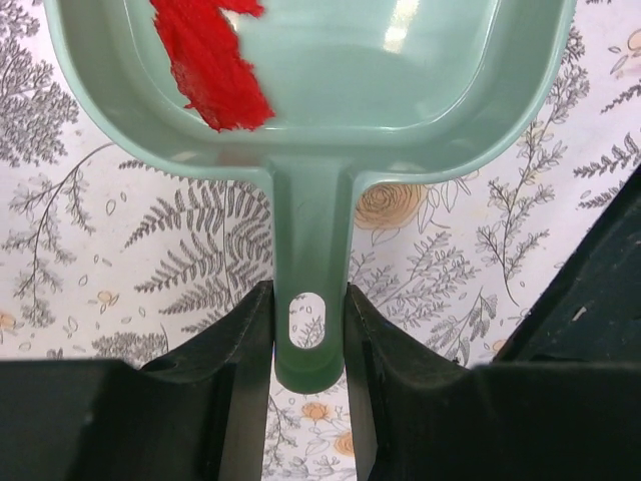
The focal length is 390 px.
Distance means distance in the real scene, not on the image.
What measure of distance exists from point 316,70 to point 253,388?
0.342 feet

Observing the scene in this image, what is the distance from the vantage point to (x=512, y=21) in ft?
0.41

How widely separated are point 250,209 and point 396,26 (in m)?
0.10

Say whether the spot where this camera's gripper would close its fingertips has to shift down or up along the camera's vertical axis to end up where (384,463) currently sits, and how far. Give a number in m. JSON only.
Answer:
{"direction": "down", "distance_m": 0.021}

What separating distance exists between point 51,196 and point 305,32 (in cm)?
13.9

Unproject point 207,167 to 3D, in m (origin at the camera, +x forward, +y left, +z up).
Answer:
(0.112, 0.030, 0.022)

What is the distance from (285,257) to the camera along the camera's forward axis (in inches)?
5.02

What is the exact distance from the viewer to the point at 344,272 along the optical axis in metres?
0.13

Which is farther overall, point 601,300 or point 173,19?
point 601,300

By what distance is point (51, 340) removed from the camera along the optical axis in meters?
0.23

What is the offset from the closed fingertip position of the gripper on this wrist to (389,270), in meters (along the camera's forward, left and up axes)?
(0.063, -0.043, 0.004)

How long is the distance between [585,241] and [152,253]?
0.757ft

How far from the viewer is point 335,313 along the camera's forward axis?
137 mm

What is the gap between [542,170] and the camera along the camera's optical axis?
183mm

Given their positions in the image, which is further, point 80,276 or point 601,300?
point 601,300

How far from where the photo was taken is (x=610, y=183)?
7.41 inches

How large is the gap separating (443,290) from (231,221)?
0.12 m

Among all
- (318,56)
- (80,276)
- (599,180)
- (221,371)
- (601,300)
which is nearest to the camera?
(221,371)

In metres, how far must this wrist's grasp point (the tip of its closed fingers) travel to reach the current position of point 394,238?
0.07

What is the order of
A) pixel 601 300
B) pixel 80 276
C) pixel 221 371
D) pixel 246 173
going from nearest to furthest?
pixel 221 371
pixel 246 173
pixel 80 276
pixel 601 300

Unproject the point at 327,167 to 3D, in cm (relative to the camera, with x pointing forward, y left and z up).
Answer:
(11.9, -0.4, 2.3)

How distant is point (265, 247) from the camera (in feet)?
0.66

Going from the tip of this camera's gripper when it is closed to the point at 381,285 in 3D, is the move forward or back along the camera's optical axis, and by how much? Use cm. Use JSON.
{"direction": "forward", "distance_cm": 6.9}

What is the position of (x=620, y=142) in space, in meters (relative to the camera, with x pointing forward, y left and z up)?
(0.177, -0.140, 0.046)

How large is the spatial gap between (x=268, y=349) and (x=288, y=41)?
99mm

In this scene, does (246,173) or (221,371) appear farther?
(246,173)

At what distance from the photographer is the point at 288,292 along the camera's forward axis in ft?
0.43
